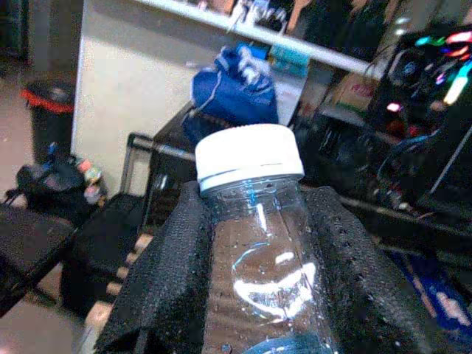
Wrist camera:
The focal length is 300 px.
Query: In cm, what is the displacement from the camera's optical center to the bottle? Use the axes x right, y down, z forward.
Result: (0.8, 3.3, 7.5)
